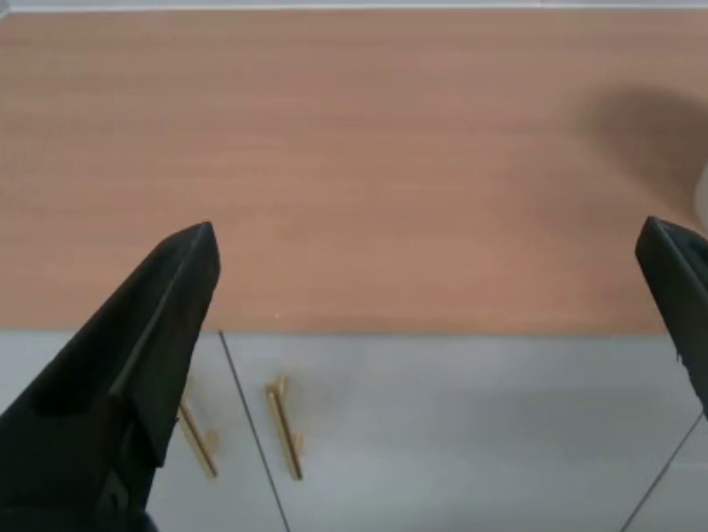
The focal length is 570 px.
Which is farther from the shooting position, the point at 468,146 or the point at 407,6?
the point at 407,6

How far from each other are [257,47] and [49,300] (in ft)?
1.514

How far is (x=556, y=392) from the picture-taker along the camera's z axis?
472 millimetres

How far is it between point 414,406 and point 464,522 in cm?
32.3

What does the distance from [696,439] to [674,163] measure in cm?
27.4

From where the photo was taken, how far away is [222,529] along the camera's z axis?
29.93 inches

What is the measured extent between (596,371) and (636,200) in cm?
16.5

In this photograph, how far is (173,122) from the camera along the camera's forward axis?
616mm

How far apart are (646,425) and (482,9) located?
0.640m

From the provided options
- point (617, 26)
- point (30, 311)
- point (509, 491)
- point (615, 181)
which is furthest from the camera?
point (617, 26)

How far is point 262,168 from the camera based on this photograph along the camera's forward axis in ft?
1.798

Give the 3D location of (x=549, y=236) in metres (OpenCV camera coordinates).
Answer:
(0.164, -0.025, 0.463)

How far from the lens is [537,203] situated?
0.495m

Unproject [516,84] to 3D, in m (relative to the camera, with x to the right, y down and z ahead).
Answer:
(0.195, -0.218, 0.665)

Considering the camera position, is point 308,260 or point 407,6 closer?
point 308,260

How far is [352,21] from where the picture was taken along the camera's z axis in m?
0.818

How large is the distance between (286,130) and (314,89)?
0.319ft

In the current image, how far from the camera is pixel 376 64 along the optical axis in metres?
0.710

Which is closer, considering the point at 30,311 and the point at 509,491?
the point at 30,311

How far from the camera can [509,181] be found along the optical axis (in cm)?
52.3

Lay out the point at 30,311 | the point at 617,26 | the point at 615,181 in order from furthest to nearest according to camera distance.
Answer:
the point at 617,26
the point at 615,181
the point at 30,311

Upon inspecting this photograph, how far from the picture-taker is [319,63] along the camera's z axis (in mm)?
717

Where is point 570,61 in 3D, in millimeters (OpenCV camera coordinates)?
(281, -265, 714)
